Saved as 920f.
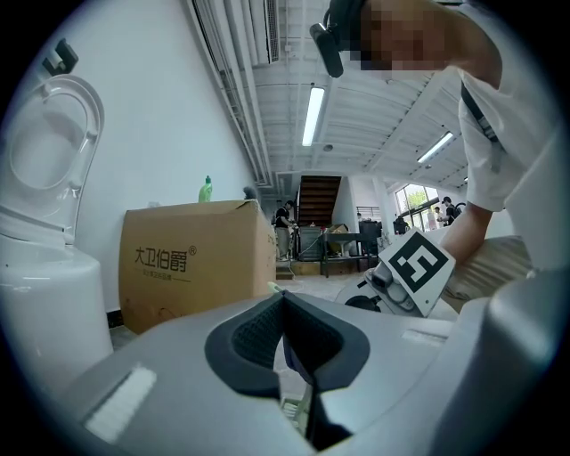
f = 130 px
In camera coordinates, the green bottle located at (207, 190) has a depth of 638 millimetres.
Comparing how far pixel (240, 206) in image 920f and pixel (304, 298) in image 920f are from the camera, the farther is pixel (240, 206) in image 920f.
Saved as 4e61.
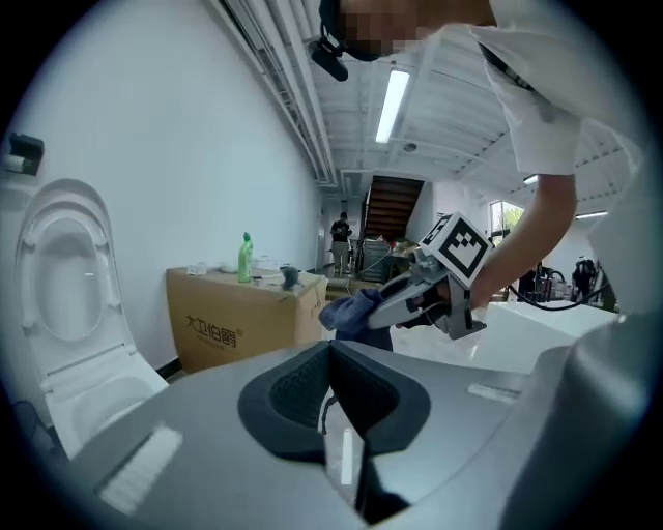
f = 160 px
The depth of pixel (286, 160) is 1859 millimetres.
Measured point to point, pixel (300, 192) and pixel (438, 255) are 2713 millimetres apart.
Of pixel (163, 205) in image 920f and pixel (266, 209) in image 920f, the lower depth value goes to pixel (163, 205) in image 920f.
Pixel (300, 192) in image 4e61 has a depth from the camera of 2509 millimetres.
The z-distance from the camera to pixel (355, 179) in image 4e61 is 3320 millimetres.
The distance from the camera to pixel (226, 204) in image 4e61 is 1039 millimetres.
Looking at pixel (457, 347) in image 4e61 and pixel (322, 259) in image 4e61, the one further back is pixel (322, 259) in image 4e61.
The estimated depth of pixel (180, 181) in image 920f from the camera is 948 millimetres.
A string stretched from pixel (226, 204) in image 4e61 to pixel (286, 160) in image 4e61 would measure 1262 millimetres.
